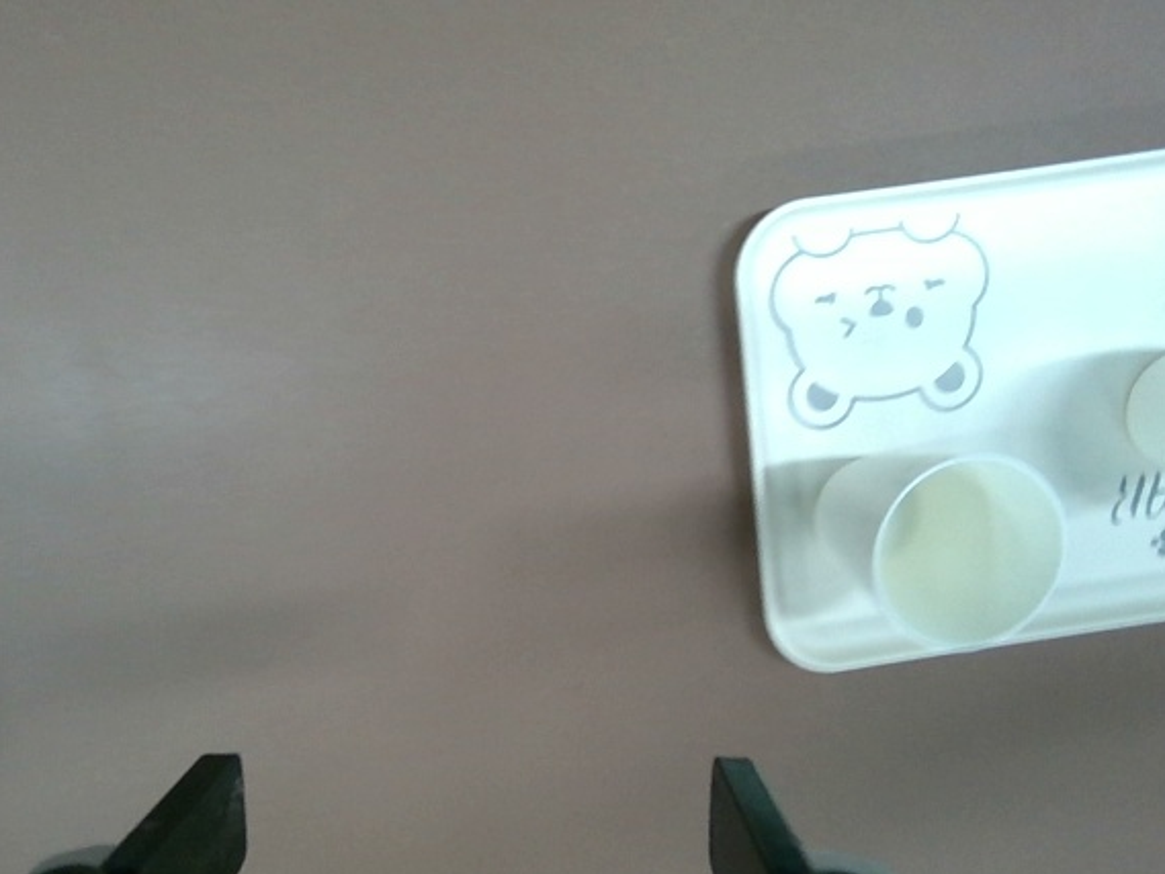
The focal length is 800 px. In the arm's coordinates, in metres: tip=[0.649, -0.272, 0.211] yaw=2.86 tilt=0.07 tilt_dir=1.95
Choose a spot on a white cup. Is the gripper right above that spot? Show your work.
White cup: pixel (955, 541)
Spot straight below the gripper: (486, 565)
Gap right in the image: about 0.214 m
Gap up in the image: about 0.011 m
Image right, in the arm's axes = (cos(yaw), sin(yaw)) = (cos(2.86), sin(2.86)) = (-0.961, 0.278)
Image up, in the arm's axes = (-sin(yaw), cos(yaw)) = (-0.278, -0.961)
Move = gap right * image right + gap up * image up = 0.214 * (-0.961, 0.278) + 0.011 * (-0.278, -0.961) = (-0.209, 0.049) m
Target = tip + move = (0.649, -0.272) + (-0.209, 0.049) = (0.440, -0.223) m
Length of the move = sqrt((-0.209)^2 + 0.049^2) = 0.215 m
Lined up (within 0.02 m)? 0.215 >= 0.02, so no
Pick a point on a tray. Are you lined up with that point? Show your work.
Tray: pixel (1026, 281)
Spot straight below the gripper: (486, 565)
Gap right in the image: about 0.255 m
Gap up in the image: about 0.130 m
Image right, in the arm's axes = (cos(yaw), sin(yaw)) = (cos(2.86), sin(2.86)) = (-0.961, 0.278)
Image up, in the arm's axes = (-sin(yaw), cos(yaw)) = (-0.278, -0.961)
Move = gap right * image right + gap up * image up = 0.255 * (-0.961, 0.278) + 0.130 * (-0.278, -0.961) = (-0.281, -0.054) m
Target = tip + move = (0.649, -0.272) + (-0.281, -0.054) = (0.368, -0.326) m
Length of the move = sqrt((-0.281)^2 + (-0.054)^2) = 0.286 m
Lined up (within 0.02 m)? 0.286 >= 0.02, so no
